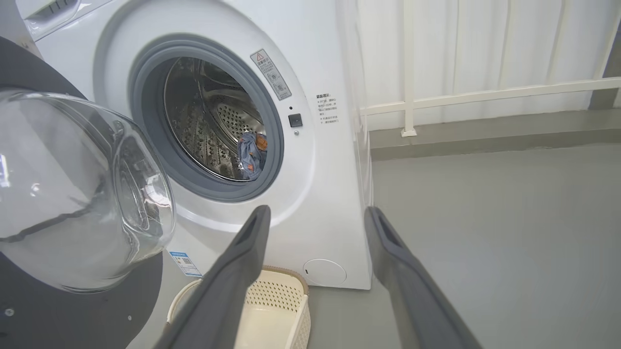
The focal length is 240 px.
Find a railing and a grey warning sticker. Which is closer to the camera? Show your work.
Railing: pixel (400, 107), depth: about 105.2 cm
Grey warning sticker: pixel (259, 57), depth: about 35.8 cm
Compare the depths: 35.8 < 105.2
Closer: grey warning sticker
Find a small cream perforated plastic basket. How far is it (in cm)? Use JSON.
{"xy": [274, 321], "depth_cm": 55.7}
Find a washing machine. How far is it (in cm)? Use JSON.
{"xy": [188, 84], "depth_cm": 63.2}
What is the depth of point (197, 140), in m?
0.693
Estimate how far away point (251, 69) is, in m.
0.376
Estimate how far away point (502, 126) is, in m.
1.002
